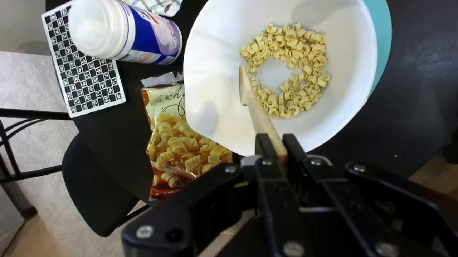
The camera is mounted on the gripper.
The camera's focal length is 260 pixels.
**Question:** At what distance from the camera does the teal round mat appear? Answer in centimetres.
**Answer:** Approx. 33.3 cm

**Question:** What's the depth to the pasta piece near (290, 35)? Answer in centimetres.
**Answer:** Approx. 48.6 cm

